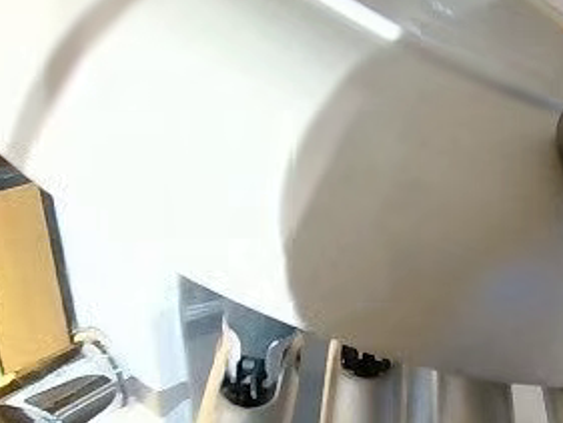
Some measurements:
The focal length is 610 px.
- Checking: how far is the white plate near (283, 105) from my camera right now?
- 8.8 cm
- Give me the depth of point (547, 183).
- 8.7 cm
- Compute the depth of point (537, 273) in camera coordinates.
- 8.6 cm
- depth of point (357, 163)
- 8.5 cm
